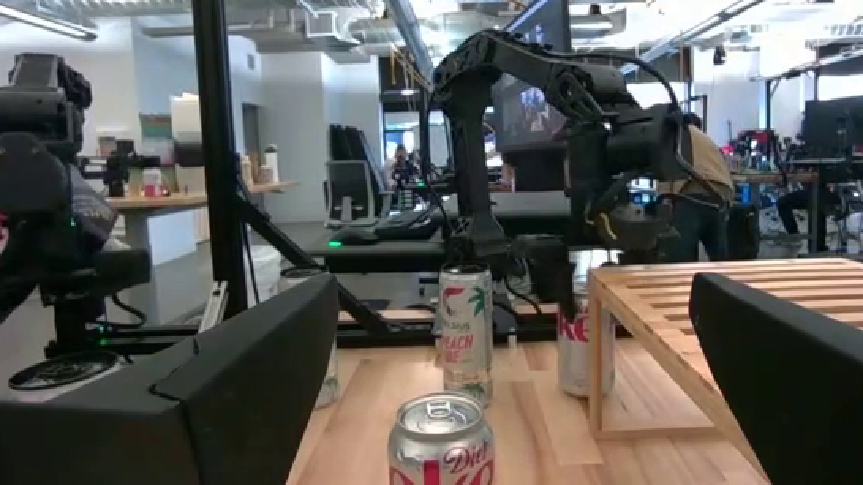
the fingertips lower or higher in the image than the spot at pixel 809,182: Lower.
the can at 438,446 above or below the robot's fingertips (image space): Below.
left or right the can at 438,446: Left.
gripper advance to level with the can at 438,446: 0.128m.
